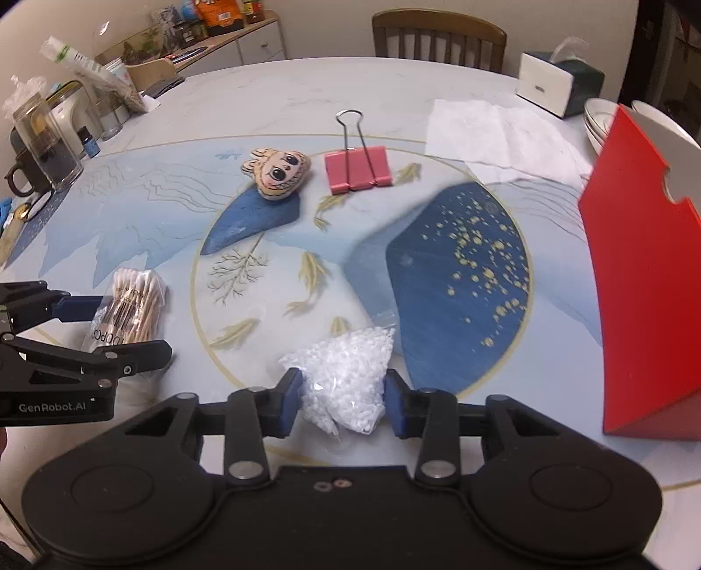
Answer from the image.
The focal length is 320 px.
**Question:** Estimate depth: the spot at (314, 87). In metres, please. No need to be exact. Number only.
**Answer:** 0.40

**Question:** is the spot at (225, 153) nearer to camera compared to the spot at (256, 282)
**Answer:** No.

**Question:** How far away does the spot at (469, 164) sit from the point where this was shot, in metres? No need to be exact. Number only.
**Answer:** 0.27

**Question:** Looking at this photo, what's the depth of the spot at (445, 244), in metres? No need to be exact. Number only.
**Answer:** 0.22

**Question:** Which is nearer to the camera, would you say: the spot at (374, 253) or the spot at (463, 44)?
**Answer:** spot at (374, 253)

